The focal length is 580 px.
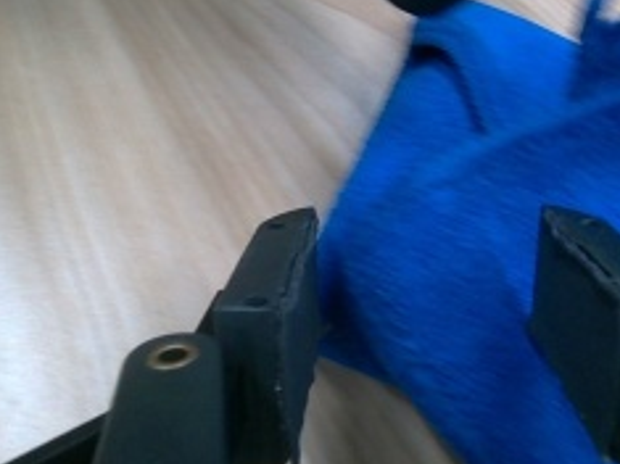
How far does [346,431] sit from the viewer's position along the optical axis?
0.404 feet

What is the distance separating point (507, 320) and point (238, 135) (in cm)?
9.1

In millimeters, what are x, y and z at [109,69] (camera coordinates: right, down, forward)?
(-57, -47, 172)

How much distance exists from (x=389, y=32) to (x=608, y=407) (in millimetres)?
148

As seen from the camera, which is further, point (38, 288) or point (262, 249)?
point (38, 288)

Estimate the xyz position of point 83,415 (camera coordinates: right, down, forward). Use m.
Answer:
(-0.045, 0.037, 0.124)

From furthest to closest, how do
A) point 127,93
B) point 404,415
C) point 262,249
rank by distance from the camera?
point 127,93
point 404,415
point 262,249

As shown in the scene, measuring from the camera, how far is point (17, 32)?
177mm

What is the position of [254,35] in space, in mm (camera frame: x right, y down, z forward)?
(-17, -62, 182)

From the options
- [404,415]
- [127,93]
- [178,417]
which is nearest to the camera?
[178,417]

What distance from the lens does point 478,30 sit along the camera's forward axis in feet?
0.531

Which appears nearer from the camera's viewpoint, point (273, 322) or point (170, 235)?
point (273, 322)

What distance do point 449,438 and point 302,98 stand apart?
0.337 ft

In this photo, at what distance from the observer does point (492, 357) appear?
0.099m

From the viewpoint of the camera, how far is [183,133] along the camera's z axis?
161 mm

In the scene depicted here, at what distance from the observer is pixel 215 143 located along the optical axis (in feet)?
0.525

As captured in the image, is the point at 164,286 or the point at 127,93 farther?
the point at 127,93

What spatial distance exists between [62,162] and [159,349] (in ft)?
0.335

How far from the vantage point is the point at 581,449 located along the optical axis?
0.091 meters

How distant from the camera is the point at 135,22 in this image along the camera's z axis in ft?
0.598

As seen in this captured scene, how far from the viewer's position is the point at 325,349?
0.112 m

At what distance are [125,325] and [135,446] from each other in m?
0.082

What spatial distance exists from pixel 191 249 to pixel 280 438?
78 millimetres
